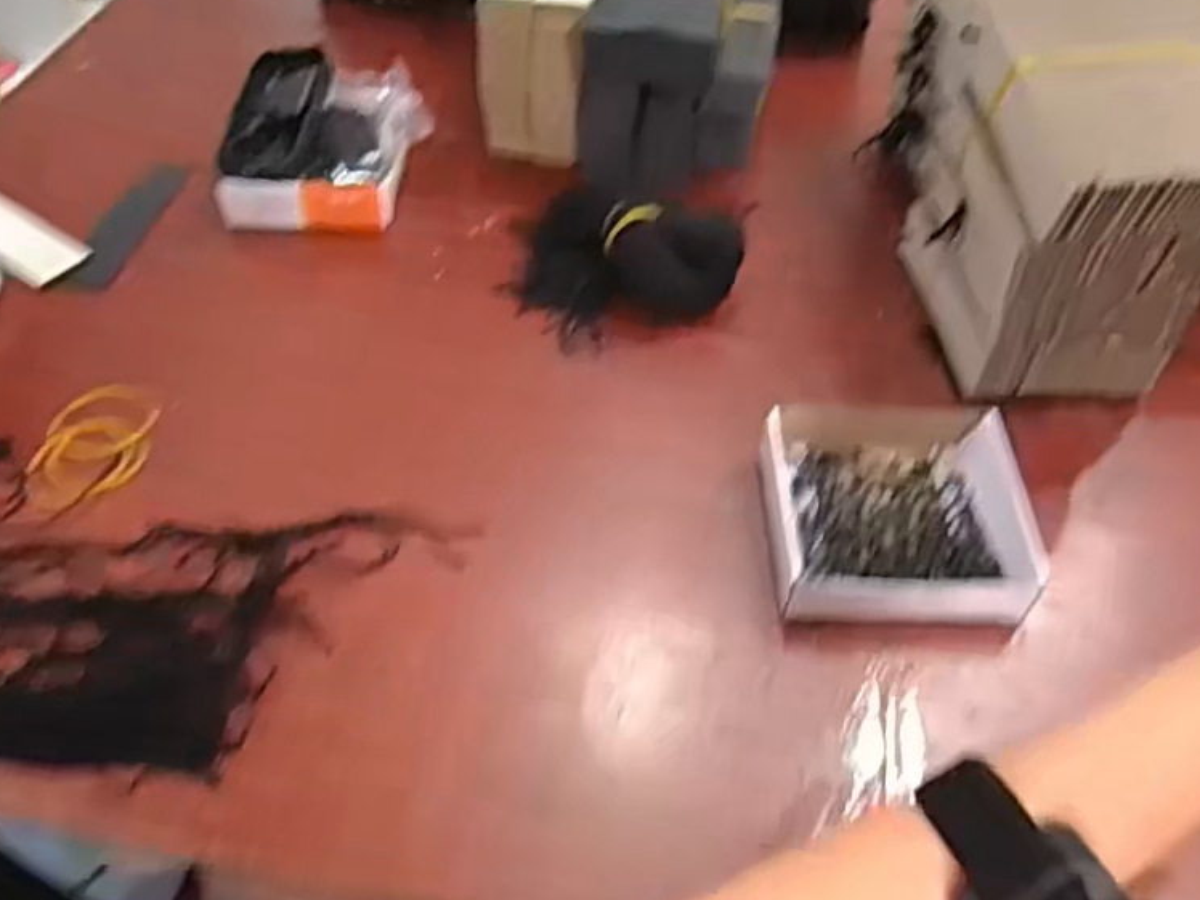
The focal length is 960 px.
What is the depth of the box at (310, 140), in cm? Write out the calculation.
Endpoints: (224, 132), (431, 132)
True span ≈ 12.8 cm
Span in pixels = 431 − 224 = 207 px
Depth = focal length × true span / span in pixels = 960 × 12.8 / 207 = 59.4 cm
